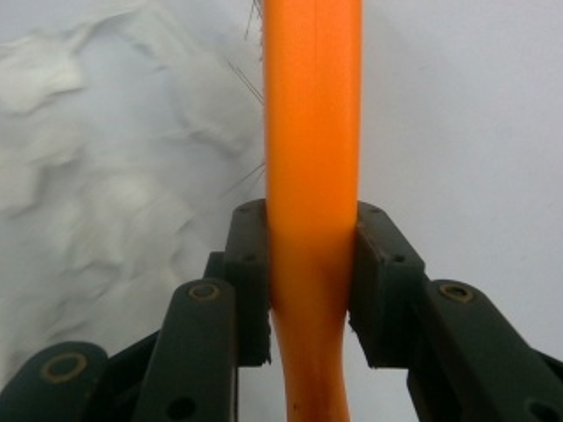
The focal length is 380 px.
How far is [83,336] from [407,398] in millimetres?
163

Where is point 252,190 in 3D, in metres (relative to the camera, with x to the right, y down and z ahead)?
(-0.015, -0.010, 0.195)

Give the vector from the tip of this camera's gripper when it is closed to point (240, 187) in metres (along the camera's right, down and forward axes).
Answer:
(-0.027, -0.018, 0.082)

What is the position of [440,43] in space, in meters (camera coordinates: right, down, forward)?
(0.089, -0.095, 0.216)

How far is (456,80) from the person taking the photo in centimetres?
21.5

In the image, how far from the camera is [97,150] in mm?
188

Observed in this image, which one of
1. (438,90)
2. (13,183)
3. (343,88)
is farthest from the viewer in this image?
(438,90)

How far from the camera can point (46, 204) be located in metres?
0.181

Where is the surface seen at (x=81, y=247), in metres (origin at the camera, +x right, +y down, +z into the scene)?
(-0.097, 0.018, 0.183)

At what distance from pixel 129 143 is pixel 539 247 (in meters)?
0.225

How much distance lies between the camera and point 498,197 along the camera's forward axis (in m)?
0.211

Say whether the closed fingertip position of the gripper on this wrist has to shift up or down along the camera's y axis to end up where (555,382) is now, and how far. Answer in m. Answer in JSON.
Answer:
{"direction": "down", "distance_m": 0.016}

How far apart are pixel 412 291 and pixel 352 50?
0.170ft

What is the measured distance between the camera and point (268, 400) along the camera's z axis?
0.614ft

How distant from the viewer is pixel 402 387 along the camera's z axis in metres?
0.195

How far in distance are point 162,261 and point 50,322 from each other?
5.9 cm

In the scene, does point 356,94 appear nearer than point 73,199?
Yes

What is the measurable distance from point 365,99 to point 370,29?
4.1 cm

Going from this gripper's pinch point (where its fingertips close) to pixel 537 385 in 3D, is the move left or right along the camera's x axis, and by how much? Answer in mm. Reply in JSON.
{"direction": "right", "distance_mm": 28}

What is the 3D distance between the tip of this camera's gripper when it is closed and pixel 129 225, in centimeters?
10.8

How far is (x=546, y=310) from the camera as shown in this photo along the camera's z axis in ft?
0.683

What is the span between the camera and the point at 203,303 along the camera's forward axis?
6.8 cm

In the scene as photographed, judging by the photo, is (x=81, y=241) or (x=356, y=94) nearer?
(x=356, y=94)

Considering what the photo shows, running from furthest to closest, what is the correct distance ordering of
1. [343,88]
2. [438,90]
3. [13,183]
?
[438,90] > [13,183] > [343,88]

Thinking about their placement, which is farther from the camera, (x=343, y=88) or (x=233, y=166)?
(x=233, y=166)

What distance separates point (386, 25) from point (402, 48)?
16mm

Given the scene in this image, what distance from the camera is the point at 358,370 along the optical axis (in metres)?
0.194
